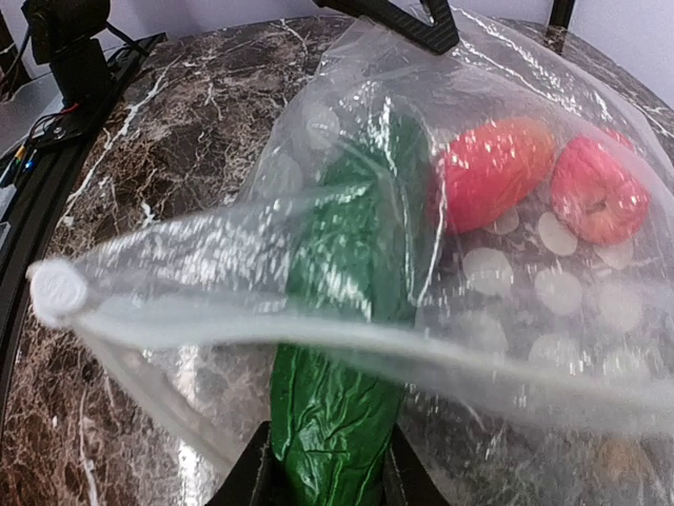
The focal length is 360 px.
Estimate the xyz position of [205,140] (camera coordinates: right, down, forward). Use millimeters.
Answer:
(-93, -86, 256)

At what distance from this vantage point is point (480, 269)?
163 millimetres

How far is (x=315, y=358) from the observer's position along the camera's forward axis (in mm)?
81

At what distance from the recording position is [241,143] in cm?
25.0

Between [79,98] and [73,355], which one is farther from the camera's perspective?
[79,98]

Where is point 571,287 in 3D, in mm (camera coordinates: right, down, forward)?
(128, 17, 159)

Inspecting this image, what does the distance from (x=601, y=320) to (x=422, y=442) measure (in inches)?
4.49

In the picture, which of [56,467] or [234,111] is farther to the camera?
[234,111]

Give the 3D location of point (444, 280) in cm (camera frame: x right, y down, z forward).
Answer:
(5.4, 1.2, 16.0)

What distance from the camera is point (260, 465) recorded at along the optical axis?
6.7 cm

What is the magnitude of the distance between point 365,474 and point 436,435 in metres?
0.074

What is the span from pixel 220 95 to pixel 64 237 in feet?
0.608

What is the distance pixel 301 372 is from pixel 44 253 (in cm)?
22.4

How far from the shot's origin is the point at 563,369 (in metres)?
0.136

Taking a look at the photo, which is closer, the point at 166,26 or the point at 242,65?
the point at 242,65

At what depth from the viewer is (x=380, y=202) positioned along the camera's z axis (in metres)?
0.100

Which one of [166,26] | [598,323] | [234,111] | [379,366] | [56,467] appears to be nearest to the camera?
[379,366]

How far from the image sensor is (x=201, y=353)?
0.507 feet

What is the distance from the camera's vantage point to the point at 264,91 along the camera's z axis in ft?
0.980

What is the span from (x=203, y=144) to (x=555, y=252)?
24.7 cm

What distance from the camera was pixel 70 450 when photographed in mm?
123

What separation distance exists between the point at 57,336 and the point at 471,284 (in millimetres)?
220

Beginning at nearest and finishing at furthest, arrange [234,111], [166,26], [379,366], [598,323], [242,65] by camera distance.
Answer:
[379,366], [598,323], [234,111], [242,65], [166,26]
